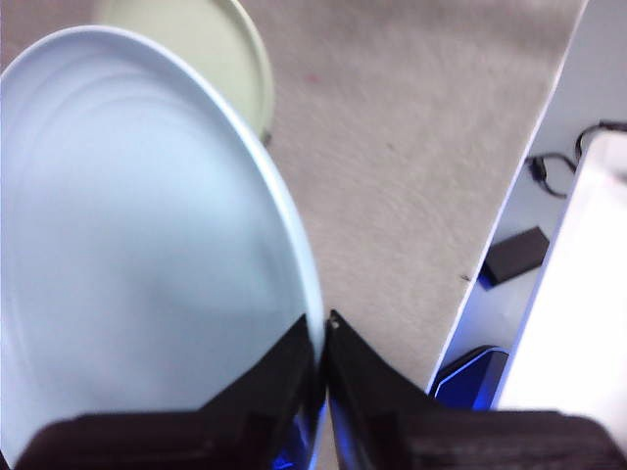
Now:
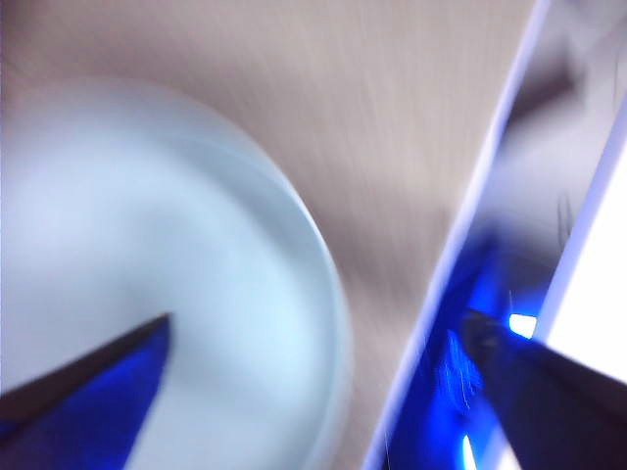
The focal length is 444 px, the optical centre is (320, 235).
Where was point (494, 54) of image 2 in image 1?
[489, 198]
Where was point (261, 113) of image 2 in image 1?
[372, 214]
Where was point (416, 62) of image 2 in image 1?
[451, 198]
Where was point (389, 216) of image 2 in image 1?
[438, 269]
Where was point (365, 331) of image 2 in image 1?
[425, 326]
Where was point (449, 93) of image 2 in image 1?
[467, 213]
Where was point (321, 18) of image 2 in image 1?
[405, 174]
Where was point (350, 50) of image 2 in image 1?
[418, 189]
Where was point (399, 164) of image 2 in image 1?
[443, 243]
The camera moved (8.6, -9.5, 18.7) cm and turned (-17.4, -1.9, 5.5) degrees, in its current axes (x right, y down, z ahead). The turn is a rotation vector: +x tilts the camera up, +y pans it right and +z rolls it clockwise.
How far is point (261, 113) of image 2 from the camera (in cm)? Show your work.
Match in image 1: (372, 214)
Lens distortion: small
With the camera's turn undone = (372, 214) rotated by (17.4, 1.9, -5.5) degrees = (382, 66)
Disparity in x = 382 - 261 = 121 px
Pixels from centre = 382 - 320 = 62 px
Depth = (focal length * move right - pixels from centre * move ahead) / disparity = (444 * 8.6 - 62 * 18.7) / 121 = (3818.4 - 1159.4) / 121 = 2659 / 121 = 22.0 cm
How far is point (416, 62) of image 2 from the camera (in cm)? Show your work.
Match in image 1: (451, 198)
Lens distortion: small
With the camera's turn undone = (451, 198) rotated by (17.4, 1.9, -5.5) degrees = (467, 38)
Disparity in x = 467 - 416 = 51 px
Pixels from centre = 467 - 320 = 147 px
Depth = (focal length * move right - pixels from centre * move ahead) / disparity = (444 * 8.6 - 147 * 18.7) / 51 = (3818.4 - 2748.9) / 51 = 1069.5 / 51 = 21.0 cm
